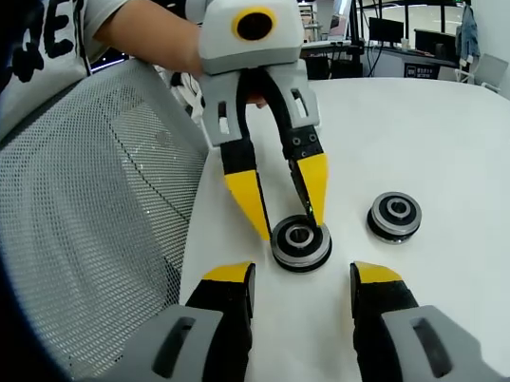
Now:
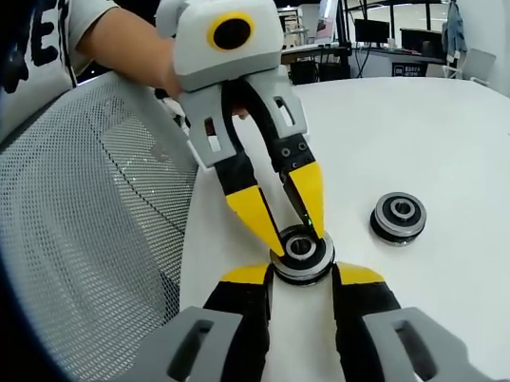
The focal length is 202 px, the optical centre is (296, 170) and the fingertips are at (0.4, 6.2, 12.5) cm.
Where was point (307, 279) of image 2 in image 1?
[303, 266]
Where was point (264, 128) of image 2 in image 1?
[279, 117]
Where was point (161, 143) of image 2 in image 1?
[170, 131]
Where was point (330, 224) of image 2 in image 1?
[329, 218]
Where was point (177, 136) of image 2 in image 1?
[186, 124]
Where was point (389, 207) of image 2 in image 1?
[386, 206]
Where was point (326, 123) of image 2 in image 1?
[335, 118]
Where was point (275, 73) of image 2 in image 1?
[295, 67]
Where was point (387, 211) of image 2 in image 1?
[384, 209]
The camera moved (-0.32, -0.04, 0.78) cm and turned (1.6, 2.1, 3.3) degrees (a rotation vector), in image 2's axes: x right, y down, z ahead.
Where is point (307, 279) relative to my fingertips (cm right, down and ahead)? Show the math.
In image 1: (303, 266)
Lens distortion: too large to triangulate
Depth: about 11.0 cm
Right of the camera: about 0.6 cm
Down from the camera: about 6.6 cm
From the fingertips = (right, down, depth) - fingertips = (0.6, 6.6, 11.0) - (0.4, 6.2, 12.5) = (0.2, 0.4, -1.5) cm
Between the fingers? yes
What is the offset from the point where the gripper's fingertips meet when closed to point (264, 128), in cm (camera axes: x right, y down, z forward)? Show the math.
In image 1: (279, 117)
Lens distortion: small
With the camera's turn undone = (279, 117) rotated by (-1.6, -2.1, -3.3) degrees = (269, 124)
Disparity in x = 269 - 264 = 5 px, too small to triangulate
Depth: about 13.5 cm
Right of the camera = (x - centre x) * depth / focal length = (264 - 296) * 13.5 / 202 = -2.1 cm
Down from the camera = (y - centre y) * depth / focal length = (128 - 170) * 13.5 / 202 = -2.8 cm
From the fingertips = (right, down, depth) - fingertips = (-2.1, -2.8, 13.5) - (0.4, 6.2, 12.5) = (-2.5, -9.0, 1.0) cm
Between the fingers? no
